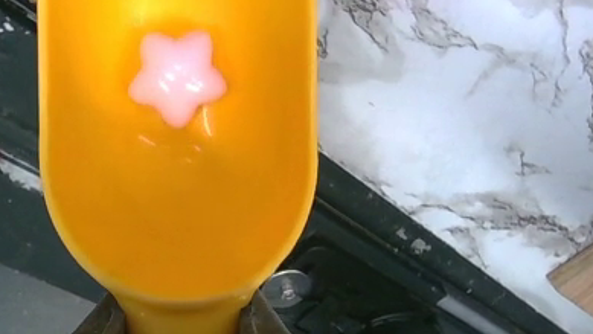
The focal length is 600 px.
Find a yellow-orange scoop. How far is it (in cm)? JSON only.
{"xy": [177, 208], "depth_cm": 11.6}
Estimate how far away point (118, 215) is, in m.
0.11
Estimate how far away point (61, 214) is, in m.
0.11
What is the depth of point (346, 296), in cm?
35.9
